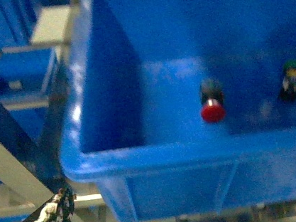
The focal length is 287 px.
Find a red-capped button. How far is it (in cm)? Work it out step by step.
Position in the image: (211, 107)
Edge pixels: (204, 120), (221, 104)
Size in pixels = sqrt((221 - 204)**2 + (120 - 104)**2) = 23 px
Actual size ~ 3.8 cm
Distance = focal length * actual size / size in pixels = 287 * 3.8 / 23 = 47.4 cm
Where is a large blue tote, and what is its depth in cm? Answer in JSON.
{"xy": [148, 168], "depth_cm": 22.8}
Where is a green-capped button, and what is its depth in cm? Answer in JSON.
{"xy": [291, 77], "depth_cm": 48.4}
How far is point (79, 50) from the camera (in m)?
0.324
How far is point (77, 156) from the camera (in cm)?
23.1
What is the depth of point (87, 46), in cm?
32.8
